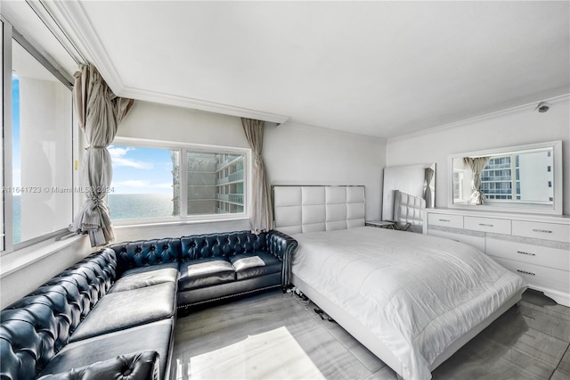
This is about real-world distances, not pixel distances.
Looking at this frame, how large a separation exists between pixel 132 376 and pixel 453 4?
2639mm

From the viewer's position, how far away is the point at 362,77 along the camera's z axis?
2090mm

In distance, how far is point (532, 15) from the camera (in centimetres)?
134

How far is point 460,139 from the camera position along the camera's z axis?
356cm

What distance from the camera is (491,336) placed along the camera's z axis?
1880 millimetres

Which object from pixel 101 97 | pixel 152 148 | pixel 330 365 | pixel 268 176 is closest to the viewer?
pixel 330 365

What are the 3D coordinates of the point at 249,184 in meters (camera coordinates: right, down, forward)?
(-0.58, -0.10, 3.35)

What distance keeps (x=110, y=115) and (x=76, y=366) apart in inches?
91.0

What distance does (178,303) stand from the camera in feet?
7.03

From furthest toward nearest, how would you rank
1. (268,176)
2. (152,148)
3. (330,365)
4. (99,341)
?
(268,176), (152,148), (330,365), (99,341)

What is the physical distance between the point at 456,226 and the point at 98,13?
15.7ft

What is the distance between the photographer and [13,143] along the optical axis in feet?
4.92

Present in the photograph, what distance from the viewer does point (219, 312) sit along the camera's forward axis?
7.47ft

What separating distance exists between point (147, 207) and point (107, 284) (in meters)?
1.10

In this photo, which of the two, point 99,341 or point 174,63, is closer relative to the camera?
point 99,341

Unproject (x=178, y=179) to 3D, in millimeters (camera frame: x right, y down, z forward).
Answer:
(-1551, -149, 2949)

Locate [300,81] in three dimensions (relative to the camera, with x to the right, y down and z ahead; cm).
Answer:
(17, -116, 216)

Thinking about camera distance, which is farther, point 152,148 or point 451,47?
point 152,148

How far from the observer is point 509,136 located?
9.96 ft

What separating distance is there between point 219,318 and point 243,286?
39cm

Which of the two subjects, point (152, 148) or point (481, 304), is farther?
point (152, 148)

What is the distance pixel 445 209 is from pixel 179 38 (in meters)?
4.50

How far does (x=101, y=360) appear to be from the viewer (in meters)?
1.10
